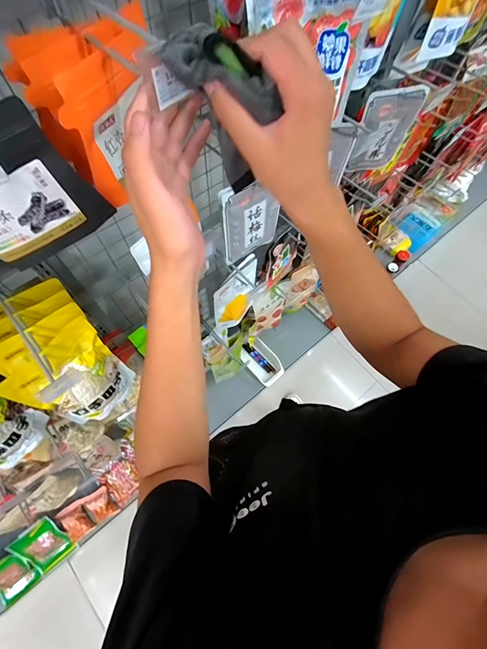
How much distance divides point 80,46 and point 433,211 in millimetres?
2168

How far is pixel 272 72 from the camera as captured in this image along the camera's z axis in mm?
233

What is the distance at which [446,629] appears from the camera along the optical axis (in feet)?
0.460

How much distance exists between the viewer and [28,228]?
1.106ft

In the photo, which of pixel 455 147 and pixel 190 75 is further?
pixel 455 147

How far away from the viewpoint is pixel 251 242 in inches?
27.08

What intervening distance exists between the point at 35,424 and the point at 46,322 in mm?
260

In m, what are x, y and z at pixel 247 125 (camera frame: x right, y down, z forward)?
(0.004, -0.157, 0.250)

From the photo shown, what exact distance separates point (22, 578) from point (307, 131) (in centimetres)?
167.9

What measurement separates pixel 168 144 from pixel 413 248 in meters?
2.103

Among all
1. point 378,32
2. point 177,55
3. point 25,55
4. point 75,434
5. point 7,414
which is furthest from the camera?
point 75,434

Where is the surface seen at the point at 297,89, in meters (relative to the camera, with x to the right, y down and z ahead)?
(0.040, -0.174, 0.235)

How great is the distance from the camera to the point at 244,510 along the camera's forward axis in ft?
0.860

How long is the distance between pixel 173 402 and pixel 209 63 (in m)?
0.292

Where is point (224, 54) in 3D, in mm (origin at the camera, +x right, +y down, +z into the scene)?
(-14, -195, 230)

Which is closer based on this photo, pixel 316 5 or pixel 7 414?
pixel 316 5

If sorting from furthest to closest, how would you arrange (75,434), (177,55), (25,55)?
(75,434) > (25,55) > (177,55)

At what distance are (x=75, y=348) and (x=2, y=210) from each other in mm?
319

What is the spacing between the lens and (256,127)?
24.9 cm

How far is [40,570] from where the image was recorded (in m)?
1.202

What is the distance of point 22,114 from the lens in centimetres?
27.1

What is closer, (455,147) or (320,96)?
(320,96)

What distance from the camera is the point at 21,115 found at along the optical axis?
0.271 metres
